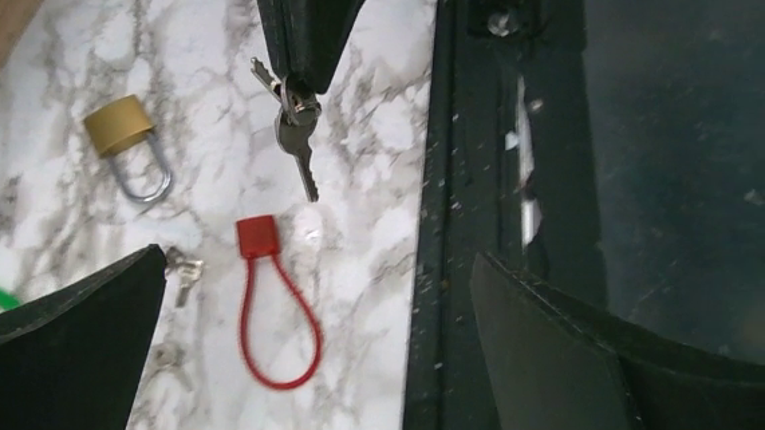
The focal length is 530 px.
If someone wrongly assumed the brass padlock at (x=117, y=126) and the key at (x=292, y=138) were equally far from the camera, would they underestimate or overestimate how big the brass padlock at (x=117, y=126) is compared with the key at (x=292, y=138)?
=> Underestimate.
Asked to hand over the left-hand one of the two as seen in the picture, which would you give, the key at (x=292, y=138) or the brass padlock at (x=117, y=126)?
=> The brass padlock.
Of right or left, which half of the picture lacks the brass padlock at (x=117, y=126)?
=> Right.
